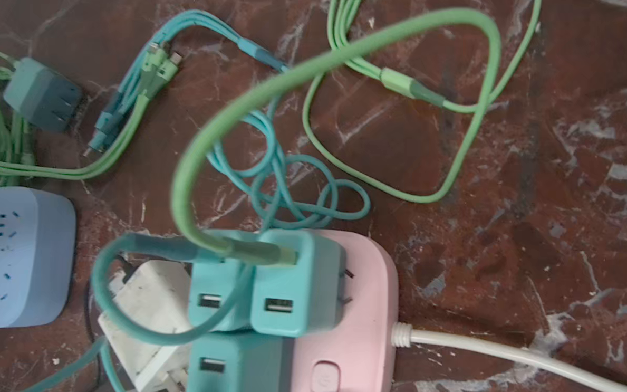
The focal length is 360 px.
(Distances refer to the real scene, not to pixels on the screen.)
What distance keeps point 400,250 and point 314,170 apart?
7.6cm

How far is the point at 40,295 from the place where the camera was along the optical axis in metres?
0.290

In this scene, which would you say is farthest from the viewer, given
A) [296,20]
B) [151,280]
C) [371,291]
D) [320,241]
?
[296,20]

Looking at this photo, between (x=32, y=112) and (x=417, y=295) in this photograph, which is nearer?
(x=417, y=295)

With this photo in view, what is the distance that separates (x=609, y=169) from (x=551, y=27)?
0.083 metres

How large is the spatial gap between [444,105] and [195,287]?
157 mm

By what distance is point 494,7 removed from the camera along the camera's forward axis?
211 millimetres

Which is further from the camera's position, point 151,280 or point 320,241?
point 151,280

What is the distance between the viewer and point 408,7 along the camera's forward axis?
236mm

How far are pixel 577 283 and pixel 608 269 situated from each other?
0.016 metres

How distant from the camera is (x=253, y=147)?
265mm

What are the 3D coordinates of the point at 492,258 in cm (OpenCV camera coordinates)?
(9.7, 3.2, 18.0)

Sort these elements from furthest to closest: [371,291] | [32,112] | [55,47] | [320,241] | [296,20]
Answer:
[55,47], [32,112], [296,20], [371,291], [320,241]

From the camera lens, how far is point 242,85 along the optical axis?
281mm

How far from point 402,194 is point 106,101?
26.5 centimetres

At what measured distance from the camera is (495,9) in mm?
210

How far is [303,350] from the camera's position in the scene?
0.183m

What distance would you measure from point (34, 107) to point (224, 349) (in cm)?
28.3

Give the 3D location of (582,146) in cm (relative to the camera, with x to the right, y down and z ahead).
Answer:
(14.3, -2.5, 17.2)

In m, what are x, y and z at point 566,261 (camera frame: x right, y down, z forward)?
(0.130, 0.031, 0.163)

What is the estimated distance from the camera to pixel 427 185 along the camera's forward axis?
0.671ft

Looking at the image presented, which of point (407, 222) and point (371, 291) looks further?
point (407, 222)

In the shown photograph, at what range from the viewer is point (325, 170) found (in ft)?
0.767
